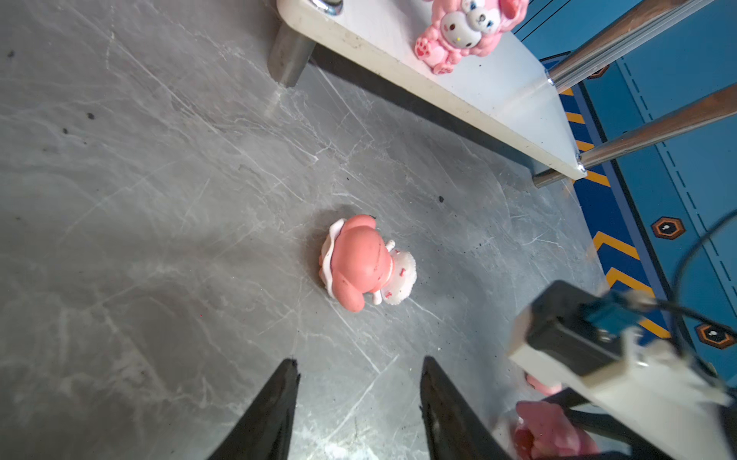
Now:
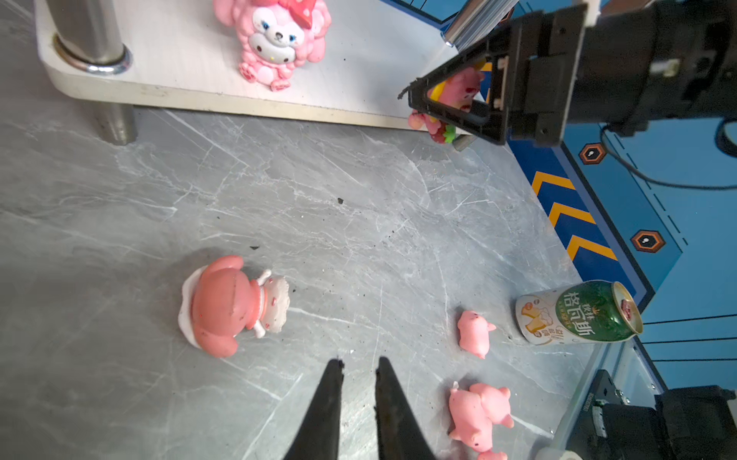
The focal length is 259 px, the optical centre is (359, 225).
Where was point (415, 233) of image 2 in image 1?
[497, 253]
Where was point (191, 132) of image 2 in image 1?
[335, 94]
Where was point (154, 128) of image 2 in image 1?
[308, 80]
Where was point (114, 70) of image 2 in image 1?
[332, 11]
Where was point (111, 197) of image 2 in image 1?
[271, 130]
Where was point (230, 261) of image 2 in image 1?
[369, 221]
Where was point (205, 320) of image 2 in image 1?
[348, 269]
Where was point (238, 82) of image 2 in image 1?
[409, 56]
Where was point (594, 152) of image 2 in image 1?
[670, 227]
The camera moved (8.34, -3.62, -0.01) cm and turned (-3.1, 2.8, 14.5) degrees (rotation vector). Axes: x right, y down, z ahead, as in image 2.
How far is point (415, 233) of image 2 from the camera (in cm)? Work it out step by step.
Match in image 1: (497, 253)
Lens distortion: small
Corrected for the turn = (497, 253) rotated by (3.1, -2.8, -14.5) degrees = (482, 206)
Shift in x = 482 - 415 = 67 px
Pixels from centre = 482 - 359 = 123 px
Depth = (focal length · move right - pixels from centre · move ahead) / shift = (259 · 8.34 - 123 · (-0.01)) / 67 = (2160.06 - (-1.23)) / 67 = 2161.29 / 67 = 32.3 cm
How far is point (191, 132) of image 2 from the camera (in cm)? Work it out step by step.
Match in image 1: (335, 94)
Lens distortion: small, but non-square pixels can throw off triangulation
Depth by eye ≈ 22.2 cm
